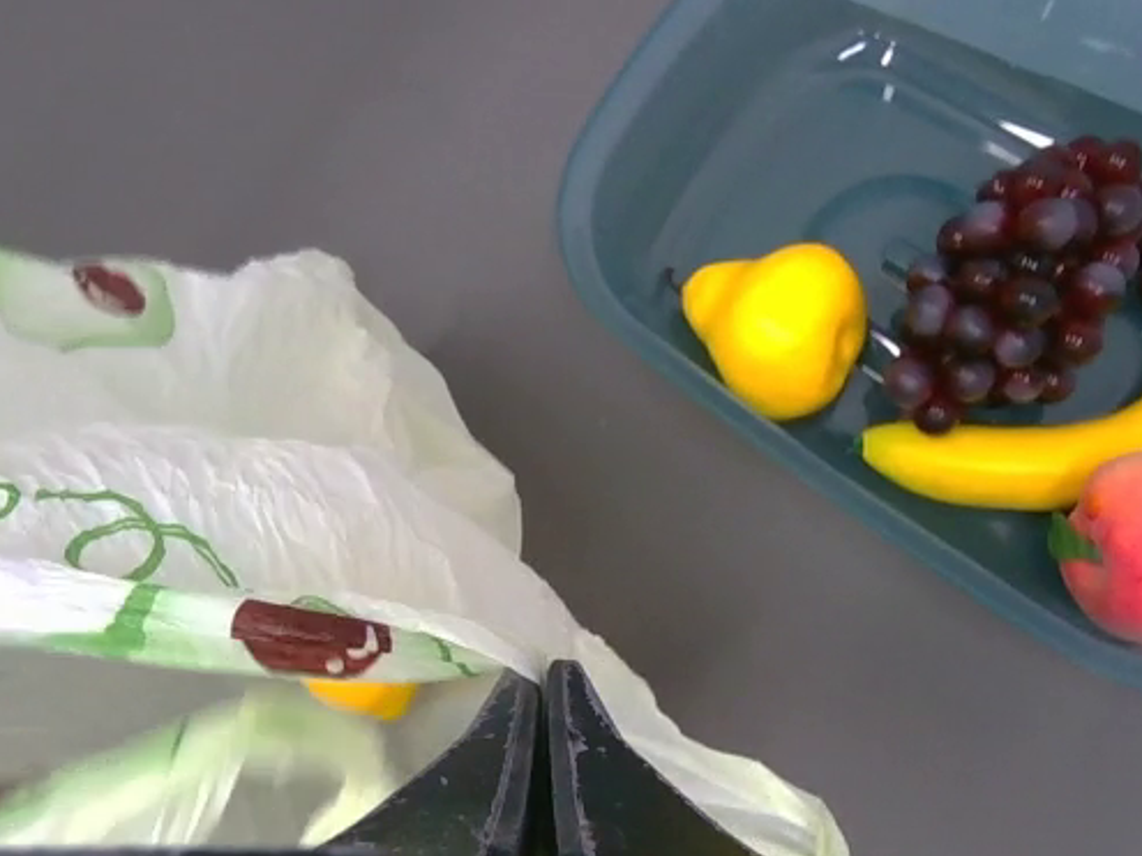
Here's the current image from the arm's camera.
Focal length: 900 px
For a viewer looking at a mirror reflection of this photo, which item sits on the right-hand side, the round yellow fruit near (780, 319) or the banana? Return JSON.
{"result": "the round yellow fruit"}
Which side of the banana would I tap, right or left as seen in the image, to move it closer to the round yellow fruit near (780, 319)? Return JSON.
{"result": "right"}
